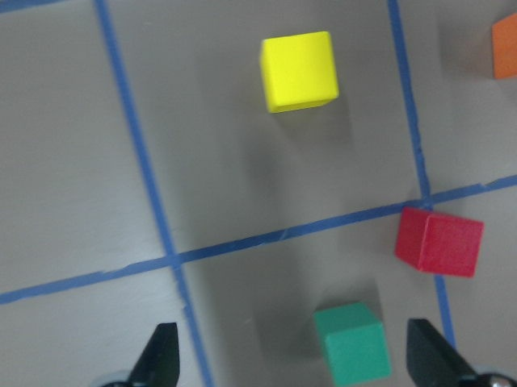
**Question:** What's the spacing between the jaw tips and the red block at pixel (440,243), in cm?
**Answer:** That's about 19.8 centimeters.

